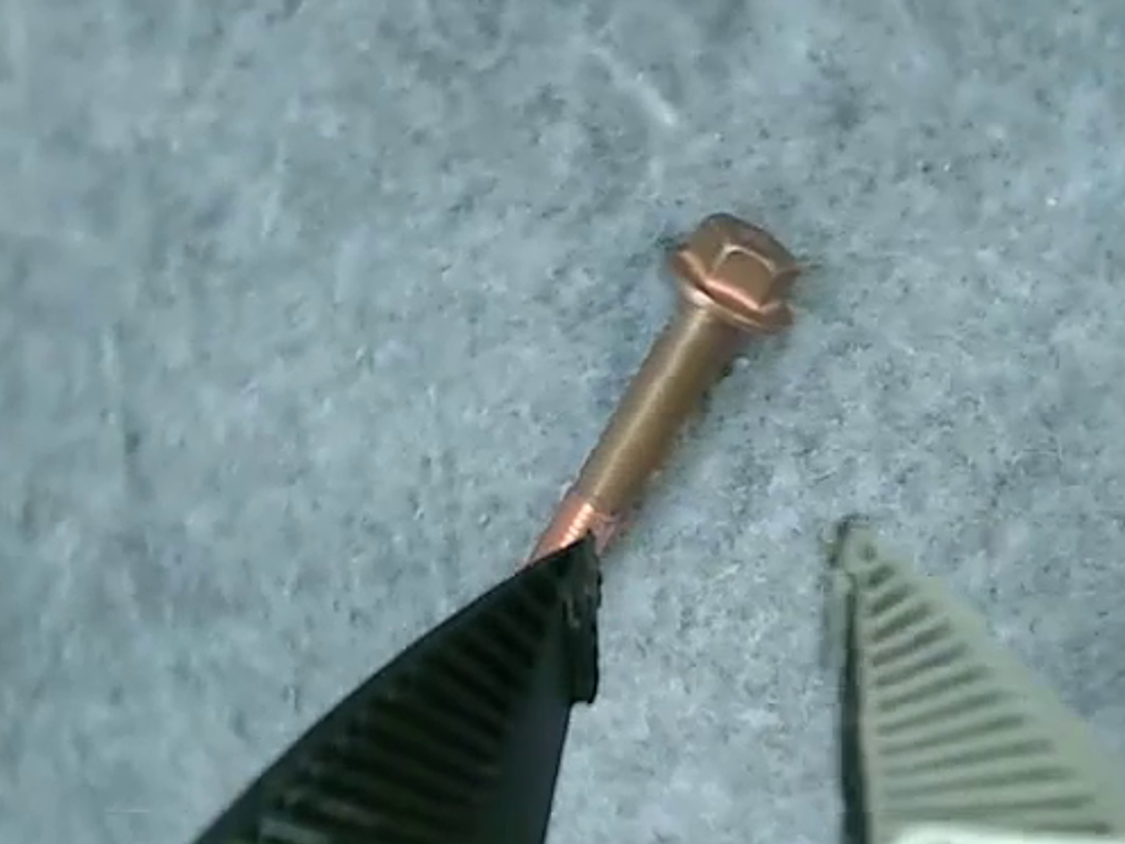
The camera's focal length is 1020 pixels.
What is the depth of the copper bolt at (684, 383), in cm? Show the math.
Real size ≈ 5.6 cm
Edges: (616, 534), (756, 227)
Size in the image = √((756 − 616)² + (534 − 227)²) = 337 px
Depth = focal length × real size / size in the image = 1020 × 5.6 / 337 = 16.9 cm
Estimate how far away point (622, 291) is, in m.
0.156
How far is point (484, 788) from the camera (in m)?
0.091
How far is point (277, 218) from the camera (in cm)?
14.9
